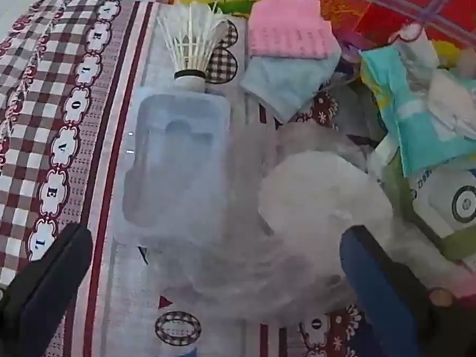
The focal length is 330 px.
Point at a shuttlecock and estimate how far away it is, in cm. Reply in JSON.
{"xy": [193, 28], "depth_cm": 26.9}
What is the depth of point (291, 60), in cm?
29.8
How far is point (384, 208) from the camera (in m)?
0.225
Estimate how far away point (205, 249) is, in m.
0.225
